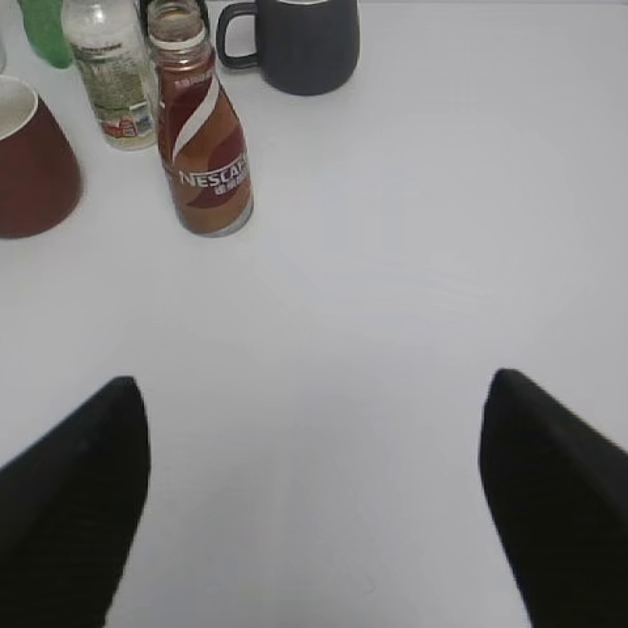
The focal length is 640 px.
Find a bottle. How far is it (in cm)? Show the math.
Position in the image: (200, 134)
Edge pixels: (159, 123), (233, 109)
Size in the image = √((233 − 159)² + (123 − 109)²) = 75 px
Real size ≈ 4.5 cm
Distance from the camera = focal length × real size ÷ size in the image = 640 × 4.5 ÷ 75 = 38.4 cm
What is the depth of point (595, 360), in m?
0.39
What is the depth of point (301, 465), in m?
0.35
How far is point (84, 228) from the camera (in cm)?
46.1
